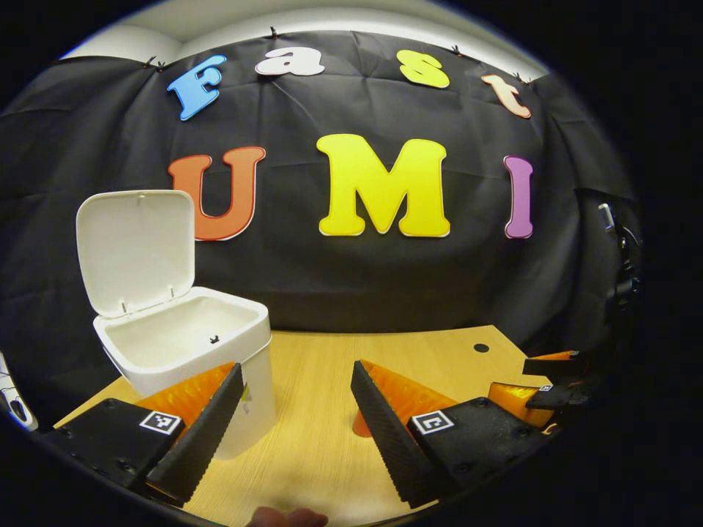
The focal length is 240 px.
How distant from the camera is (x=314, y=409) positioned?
0.373 m

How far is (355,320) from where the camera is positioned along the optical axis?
0.669 metres

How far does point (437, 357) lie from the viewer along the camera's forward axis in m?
0.576

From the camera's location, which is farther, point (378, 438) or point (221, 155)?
point (221, 155)

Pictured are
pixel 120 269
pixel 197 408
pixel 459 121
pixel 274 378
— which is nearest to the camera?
pixel 197 408

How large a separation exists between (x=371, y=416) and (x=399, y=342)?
595 millimetres

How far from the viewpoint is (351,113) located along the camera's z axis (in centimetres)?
51.7

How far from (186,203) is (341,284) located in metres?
0.431

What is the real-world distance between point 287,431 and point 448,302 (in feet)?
1.863

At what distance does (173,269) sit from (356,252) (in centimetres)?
41.6

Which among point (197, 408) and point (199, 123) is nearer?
point (197, 408)

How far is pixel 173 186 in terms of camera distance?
0.502 metres

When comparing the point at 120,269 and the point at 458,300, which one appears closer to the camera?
the point at 120,269

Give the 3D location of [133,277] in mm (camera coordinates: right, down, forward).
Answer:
(-285, 19, 211)

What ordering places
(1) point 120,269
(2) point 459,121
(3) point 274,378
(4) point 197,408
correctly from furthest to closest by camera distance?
(2) point 459,121 > (3) point 274,378 > (1) point 120,269 > (4) point 197,408

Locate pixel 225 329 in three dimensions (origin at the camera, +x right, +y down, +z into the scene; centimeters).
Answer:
(-18.9, 11.7, 30.9)

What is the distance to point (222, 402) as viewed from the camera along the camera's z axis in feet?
0.278

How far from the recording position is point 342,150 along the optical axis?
20.82 inches

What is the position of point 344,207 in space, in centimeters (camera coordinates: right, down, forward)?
(-1.3, -15.5, 55.7)

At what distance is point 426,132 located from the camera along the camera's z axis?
1.752ft

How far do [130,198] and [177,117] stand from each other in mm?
583

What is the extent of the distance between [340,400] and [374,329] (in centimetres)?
30.8

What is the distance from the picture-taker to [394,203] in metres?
0.562
